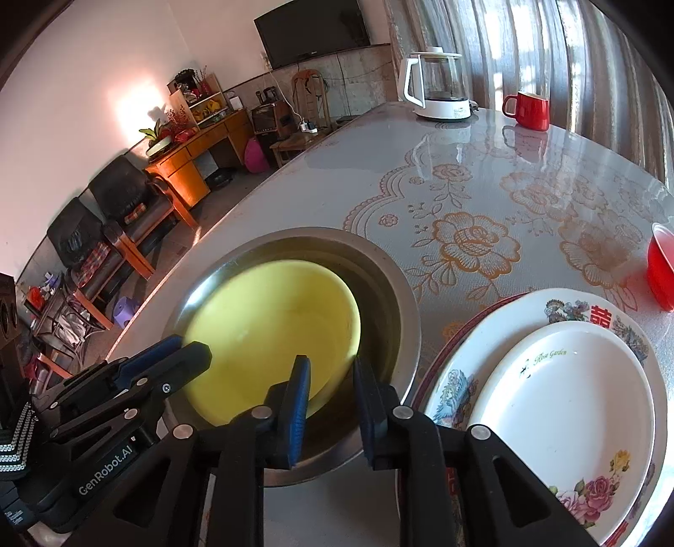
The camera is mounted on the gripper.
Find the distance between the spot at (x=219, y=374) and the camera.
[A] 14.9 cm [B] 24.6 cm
[A]
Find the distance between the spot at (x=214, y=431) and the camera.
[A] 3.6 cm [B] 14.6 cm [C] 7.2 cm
[C]
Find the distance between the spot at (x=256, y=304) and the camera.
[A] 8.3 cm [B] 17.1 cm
[B]
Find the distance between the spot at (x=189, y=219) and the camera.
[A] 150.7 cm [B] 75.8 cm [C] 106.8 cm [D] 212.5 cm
[D]
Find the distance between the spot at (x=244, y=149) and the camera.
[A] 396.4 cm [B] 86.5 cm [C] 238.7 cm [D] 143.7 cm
[C]
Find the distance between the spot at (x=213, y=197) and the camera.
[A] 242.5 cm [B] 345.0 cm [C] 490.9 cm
[A]
